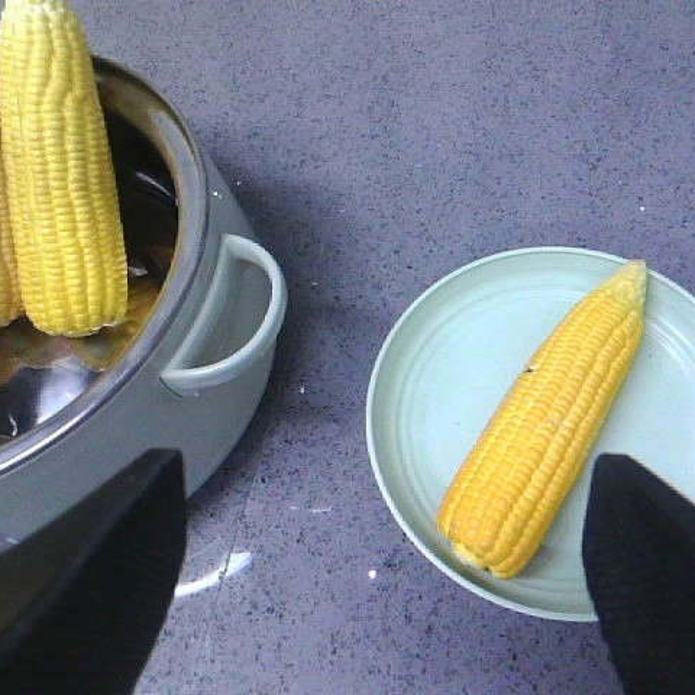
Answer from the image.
**Question:** Determine the left-right offset of the green plate seen at (688, 413) from the fingertips.
**Answer:** right 15.3cm

**Question:** In the approach direction, what's the distance between the fingertips and the green plate seen at (688, 413)?
**Answer:** 22.7cm

